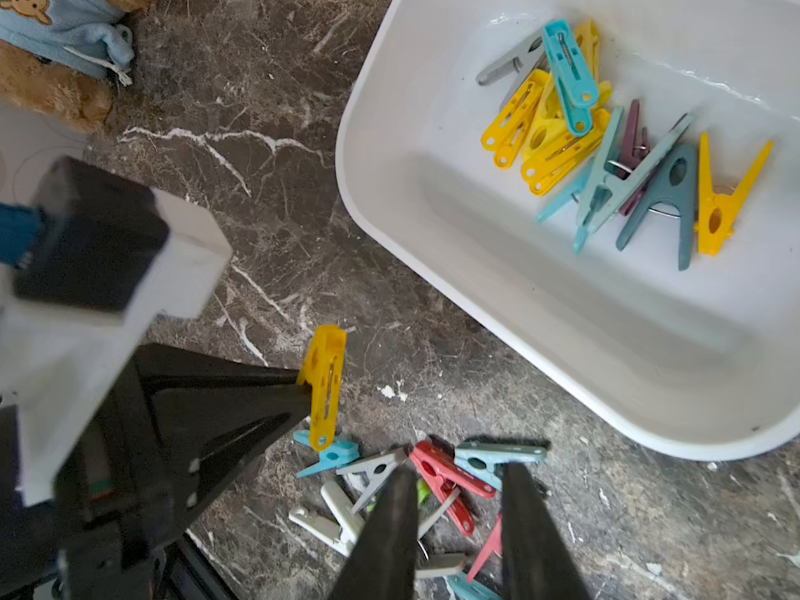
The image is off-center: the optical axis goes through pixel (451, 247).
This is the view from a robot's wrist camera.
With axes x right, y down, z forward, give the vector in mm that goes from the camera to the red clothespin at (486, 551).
(17, 164, 245)
